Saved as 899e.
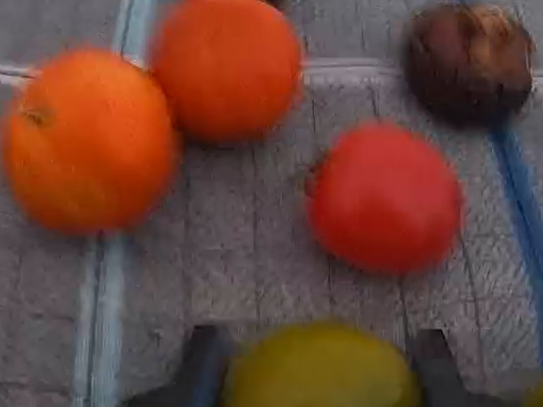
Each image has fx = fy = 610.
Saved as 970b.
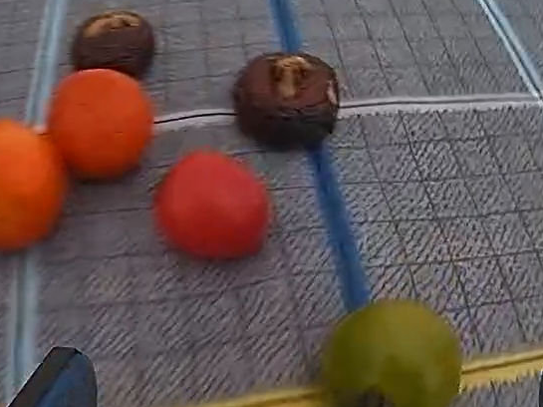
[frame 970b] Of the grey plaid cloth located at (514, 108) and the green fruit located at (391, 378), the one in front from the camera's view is the green fruit.
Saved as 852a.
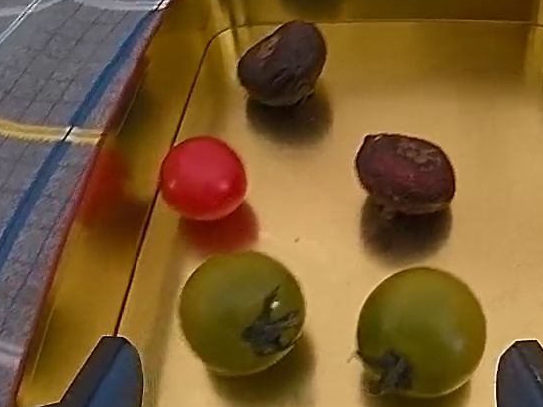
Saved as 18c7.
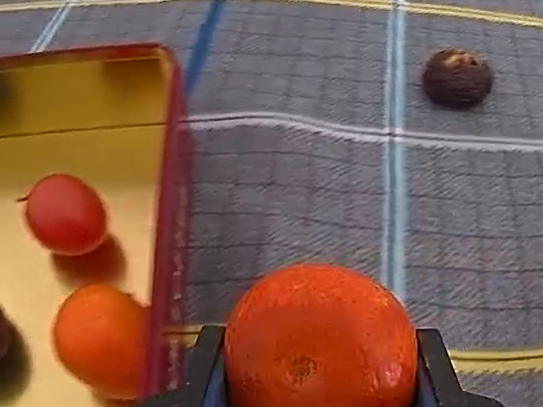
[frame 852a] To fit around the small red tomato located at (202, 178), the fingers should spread 0.031 metres.
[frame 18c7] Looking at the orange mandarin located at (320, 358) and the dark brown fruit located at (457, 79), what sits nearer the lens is the orange mandarin.
